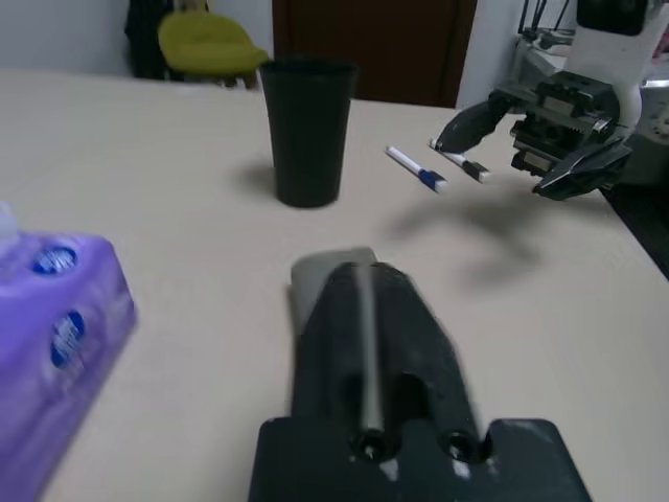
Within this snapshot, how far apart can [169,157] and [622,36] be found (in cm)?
42.0

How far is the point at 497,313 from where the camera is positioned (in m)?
0.27

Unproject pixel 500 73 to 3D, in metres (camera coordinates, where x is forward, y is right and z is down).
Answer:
(2.213, 0.896, -0.953)

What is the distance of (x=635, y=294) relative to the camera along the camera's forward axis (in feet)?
0.95

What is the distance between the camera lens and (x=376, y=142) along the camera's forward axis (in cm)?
52.5

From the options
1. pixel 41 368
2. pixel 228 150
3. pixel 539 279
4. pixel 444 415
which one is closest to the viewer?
pixel 444 415

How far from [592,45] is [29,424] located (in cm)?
36.8

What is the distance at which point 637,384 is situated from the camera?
8.87 inches

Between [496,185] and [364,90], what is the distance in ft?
6.79

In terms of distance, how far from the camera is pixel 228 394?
21.3 centimetres

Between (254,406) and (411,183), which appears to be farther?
(411,183)

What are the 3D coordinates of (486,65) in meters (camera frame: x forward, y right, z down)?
(2.196, 0.816, -0.990)

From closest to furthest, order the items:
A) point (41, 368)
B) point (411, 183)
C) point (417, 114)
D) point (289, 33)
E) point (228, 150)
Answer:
point (41, 368) → point (411, 183) → point (228, 150) → point (417, 114) → point (289, 33)

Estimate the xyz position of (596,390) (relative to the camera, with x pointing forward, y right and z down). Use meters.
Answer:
(0.221, 0.142, 0.077)

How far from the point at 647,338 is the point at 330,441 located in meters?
0.28

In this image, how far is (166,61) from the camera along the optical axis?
1.57m

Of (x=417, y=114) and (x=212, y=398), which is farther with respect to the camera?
(x=417, y=114)

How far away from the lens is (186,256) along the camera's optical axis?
310 mm

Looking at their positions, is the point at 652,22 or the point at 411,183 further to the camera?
the point at 411,183

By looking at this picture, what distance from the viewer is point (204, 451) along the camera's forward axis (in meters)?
0.19

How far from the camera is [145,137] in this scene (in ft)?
1.68

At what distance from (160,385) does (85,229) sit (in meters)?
0.19

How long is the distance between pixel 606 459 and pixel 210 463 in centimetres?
18.3
